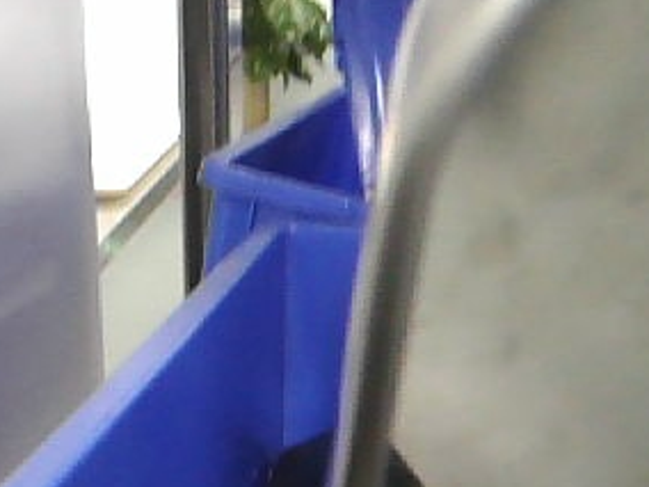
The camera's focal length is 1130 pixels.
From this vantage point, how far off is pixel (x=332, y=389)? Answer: 68.5 cm
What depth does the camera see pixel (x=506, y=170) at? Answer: 21.5 cm
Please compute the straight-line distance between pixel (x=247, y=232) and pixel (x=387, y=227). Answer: 66.3 cm
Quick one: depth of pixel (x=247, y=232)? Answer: 74.4 cm
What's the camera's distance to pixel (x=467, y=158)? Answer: 21.3 cm
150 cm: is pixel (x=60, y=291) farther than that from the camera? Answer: No
